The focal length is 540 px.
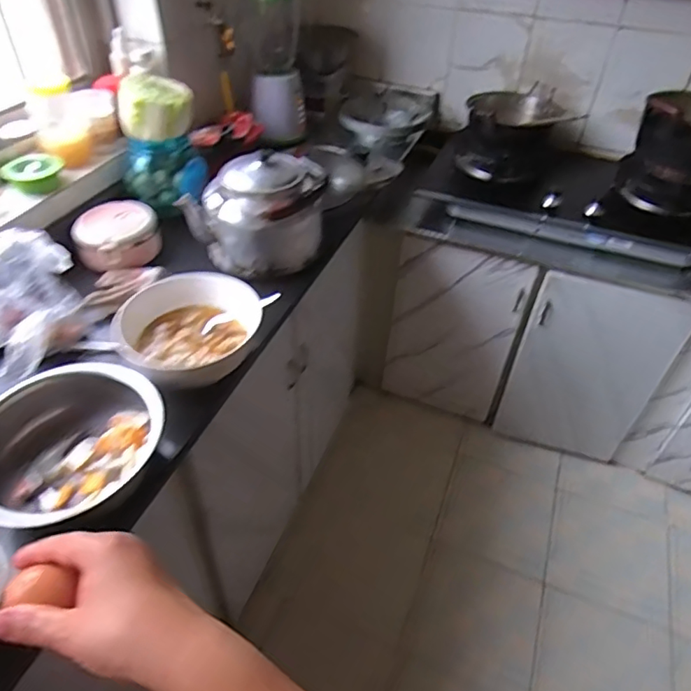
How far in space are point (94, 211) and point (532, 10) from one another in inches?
46.64

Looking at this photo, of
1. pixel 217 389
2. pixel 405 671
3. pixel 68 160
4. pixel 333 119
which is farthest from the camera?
pixel 333 119

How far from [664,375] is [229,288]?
1.149 m

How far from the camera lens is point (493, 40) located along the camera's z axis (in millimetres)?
1450

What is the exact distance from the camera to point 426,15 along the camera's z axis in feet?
4.757

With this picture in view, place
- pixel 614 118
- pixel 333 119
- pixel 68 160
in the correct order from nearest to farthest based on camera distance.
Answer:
pixel 68 160 → pixel 614 118 → pixel 333 119

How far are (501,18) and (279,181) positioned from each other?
918 mm

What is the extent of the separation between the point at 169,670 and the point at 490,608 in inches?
48.32

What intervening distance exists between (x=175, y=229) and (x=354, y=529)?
90.9 centimetres

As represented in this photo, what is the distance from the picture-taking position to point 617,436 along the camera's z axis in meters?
1.576

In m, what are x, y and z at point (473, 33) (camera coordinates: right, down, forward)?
(0.345, -0.844, 1.452)

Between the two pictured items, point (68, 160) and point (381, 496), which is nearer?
point (68, 160)

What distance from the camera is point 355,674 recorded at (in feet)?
4.077

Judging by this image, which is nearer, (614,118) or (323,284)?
(323,284)

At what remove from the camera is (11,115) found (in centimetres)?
100.5

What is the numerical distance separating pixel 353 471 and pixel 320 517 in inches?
6.74

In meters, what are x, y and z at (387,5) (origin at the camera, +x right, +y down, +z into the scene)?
(0.117, -0.943, 1.481)

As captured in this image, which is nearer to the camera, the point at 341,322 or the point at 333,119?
the point at 341,322

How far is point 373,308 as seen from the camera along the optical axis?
163.6 centimetres

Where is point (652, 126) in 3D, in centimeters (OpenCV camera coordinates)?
(68.5, -48.9, 121.2)

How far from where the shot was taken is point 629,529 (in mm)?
1484

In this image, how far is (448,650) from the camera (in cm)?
127.1

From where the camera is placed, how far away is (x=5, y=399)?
0.677m
